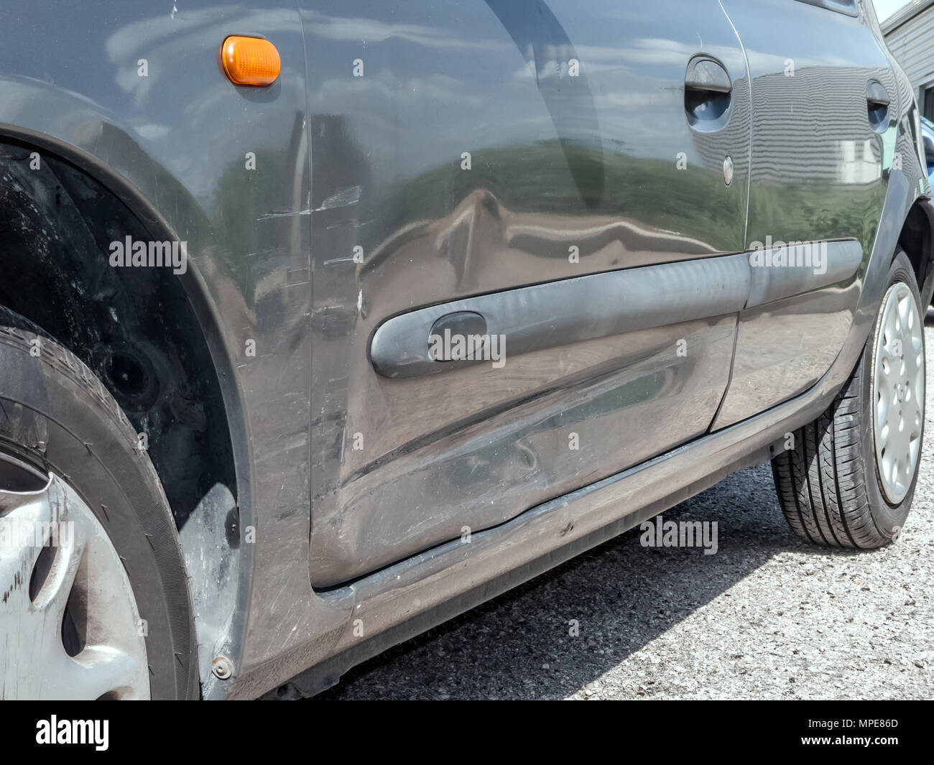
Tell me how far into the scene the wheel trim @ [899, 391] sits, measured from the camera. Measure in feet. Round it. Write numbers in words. Nine feet
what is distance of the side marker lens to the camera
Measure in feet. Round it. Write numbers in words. Five feet
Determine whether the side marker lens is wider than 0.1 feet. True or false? True
